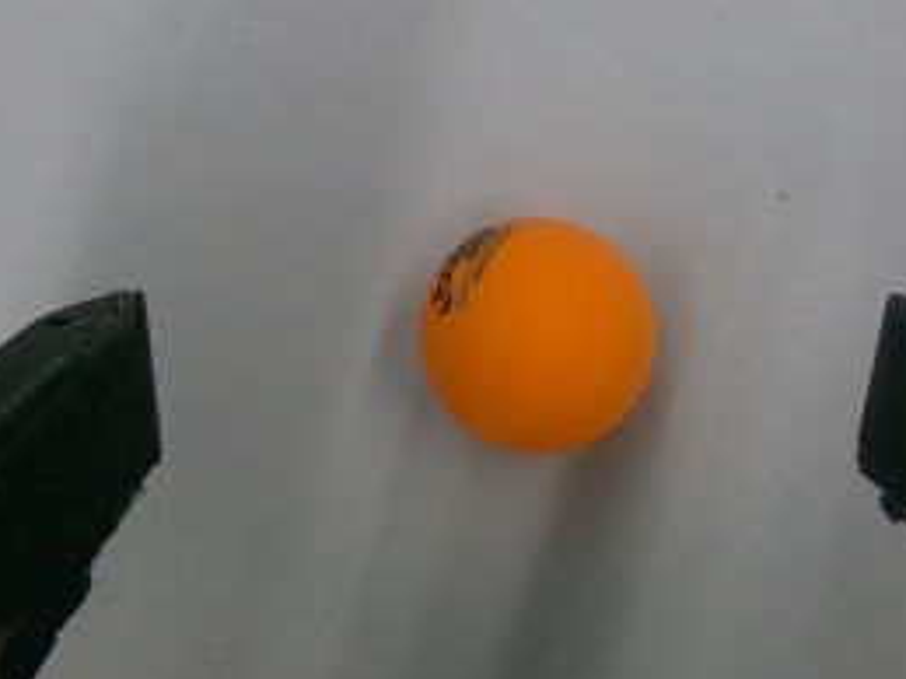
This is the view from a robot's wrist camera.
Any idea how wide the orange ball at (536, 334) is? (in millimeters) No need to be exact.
39 mm

